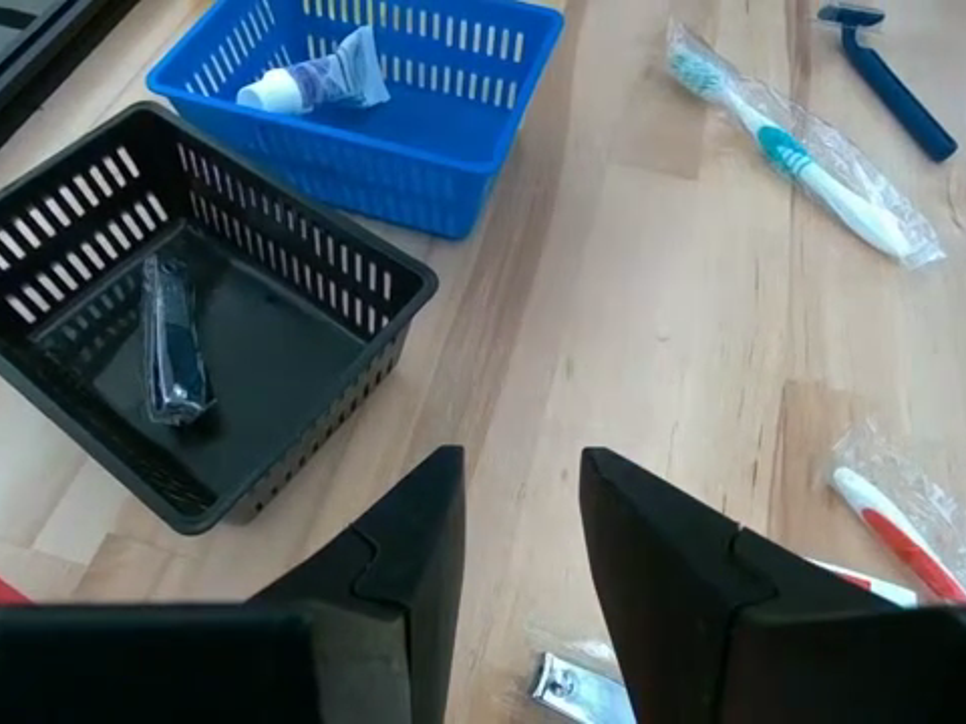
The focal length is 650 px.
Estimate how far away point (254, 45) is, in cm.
31.9
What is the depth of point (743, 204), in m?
0.32
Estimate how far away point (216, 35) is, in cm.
29.5
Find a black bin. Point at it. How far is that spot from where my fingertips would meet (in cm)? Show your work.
Where the fingertips would meet: at (527, 482), depth ~ 11.0 cm
Black bin: at (284, 318), depth ~ 27.5 cm
Ahead = object depth - fingertip depth = 27.5 - 11.0 = 16.5 cm
Right of the fingertips ~ -8.7 cm
Down from the fingertips ~ -4.0 cm
Straight-line distance = sqrt(ahead**2 + right**2 + down**2) = sqrt(16.5**2 + (-8.7)**2 + (-4.0)**2) = 19.1 cm
